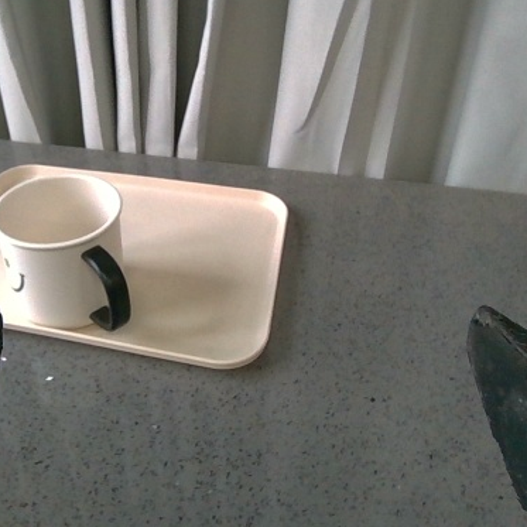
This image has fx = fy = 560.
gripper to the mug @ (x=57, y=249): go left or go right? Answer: Left
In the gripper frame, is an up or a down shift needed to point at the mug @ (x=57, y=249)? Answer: Down
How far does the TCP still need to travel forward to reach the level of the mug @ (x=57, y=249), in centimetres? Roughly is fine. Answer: 23 centimetres
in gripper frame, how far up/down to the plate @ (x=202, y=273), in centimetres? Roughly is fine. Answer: Down 25 centimetres
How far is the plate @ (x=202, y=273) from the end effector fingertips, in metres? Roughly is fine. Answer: 0.41 metres
